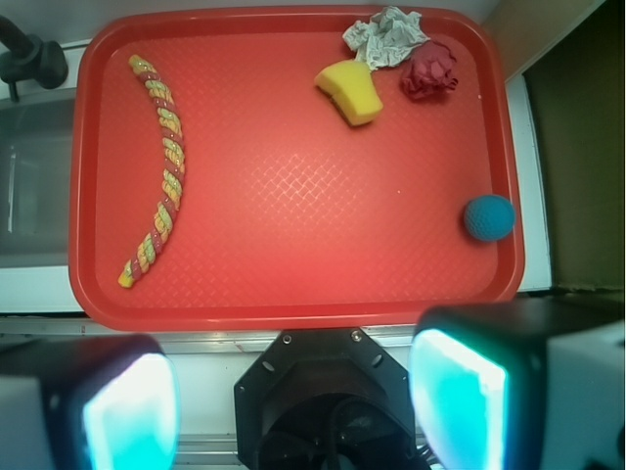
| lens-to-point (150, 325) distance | 11 inches |
